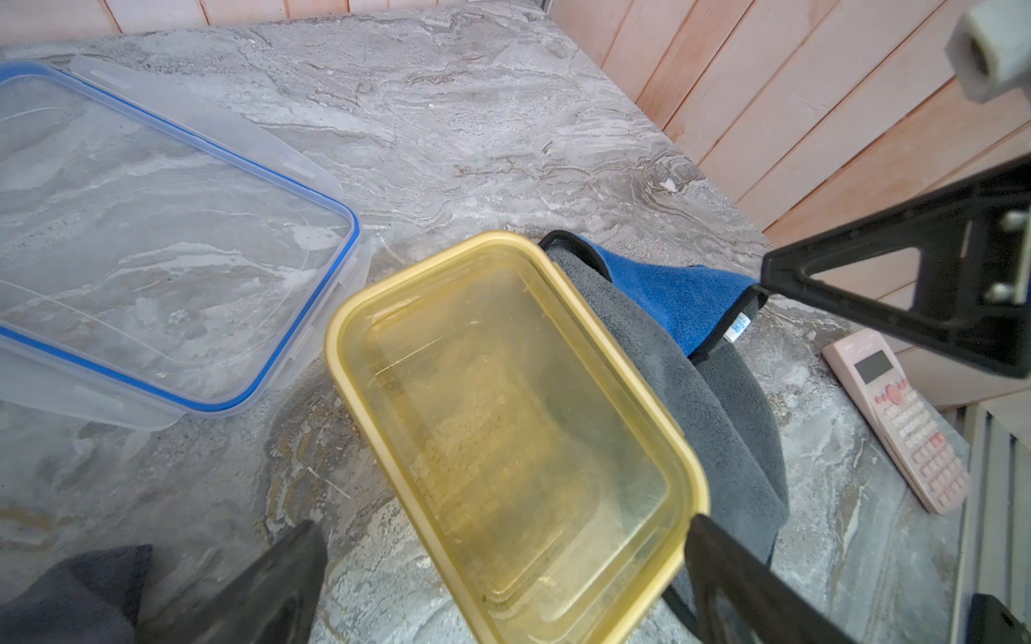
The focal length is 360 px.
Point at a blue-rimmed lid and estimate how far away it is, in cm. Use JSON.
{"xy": [173, 256], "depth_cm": 21.3}
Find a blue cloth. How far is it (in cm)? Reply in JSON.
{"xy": [689, 296], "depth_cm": 27.3}
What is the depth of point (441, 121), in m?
0.331
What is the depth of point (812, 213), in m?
0.429
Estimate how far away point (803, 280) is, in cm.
16.2
